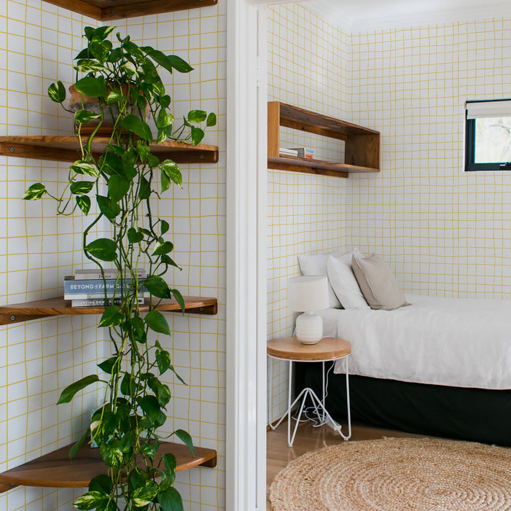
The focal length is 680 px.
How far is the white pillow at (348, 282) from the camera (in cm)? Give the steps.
Endpoints: (333, 255), (353, 309)
Physical size: about 37.6 cm
Size in pixels = sqrt((353 - 333)^2 + (309 - 255)^2) = 58 px
Depth = focal length * physical size / size in pixels = 680 * 37.6 / 58 = 440.8 cm
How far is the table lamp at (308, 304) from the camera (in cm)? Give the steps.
Endpoints: (307, 275), (311, 344)
Physical size: about 38.7 cm
Size in pixels = sqrt((311 - 307)^2 + (344 - 275)^2) = 69 px
Depth = focal length * physical size / size in pixels = 680 * 38.7 / 69 = 381.4 cm
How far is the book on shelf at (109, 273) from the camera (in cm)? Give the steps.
Endpoints: (72, 273), (147, 273)
Physical size: about 23.6 cm
Size in pixels = 147 - 72 = 75 px
Depth = focal length * physical size / size in pixels = 680 * 23.6 / 75 = 214.0 cm
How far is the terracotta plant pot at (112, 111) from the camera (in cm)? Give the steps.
Endpoints: (68, 99), (151, 118)
Physical size: about 26.4 cm
Size in pixels = sqrt((151 - 68)^2 + (118 - 99)^2) = 85 px
Depth = focal length * physical size / size in pixels = 680 * 26.4 / 85 = 211.2 cm
